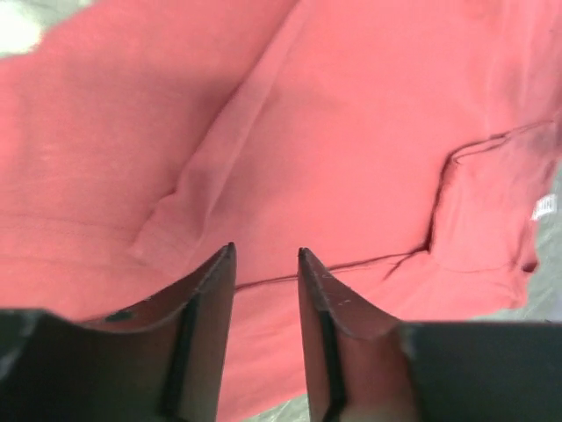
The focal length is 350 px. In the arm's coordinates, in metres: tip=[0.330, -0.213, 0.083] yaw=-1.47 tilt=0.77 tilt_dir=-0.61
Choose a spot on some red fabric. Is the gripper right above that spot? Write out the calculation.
Red fabric: pixel (170, 132)
Going straight down, the gripper lands at: (207, 209)
Offset right in the picture ≈ -0.018 m
Offset up in the picture ≈ 0.047 m
Picture right, in the arm's axes = (cos(yaw), sin(yaw)) = (cos(-1.47), sin(-1.47)) = (0.101, -0.995)
Picture up, in the arm's axes = (-sin(yaw), cos(yaw)) = (0.995, 0.101)
Move = offset right × picture right + offset up × picture up = -0.018 × (0.101, -0.995) + 0.047 × (0.995, 0.101) = (0.045, 0.023) m
New position = tip + move = (0.330, -0.213) + (0.045, 0.023) = (0.375, -0.190) m
Length of the move = √(0.045² + 0.023²) = 0.051 m
Lined up (within 0.02 m)? 0.051 ≥ 0.02, so no
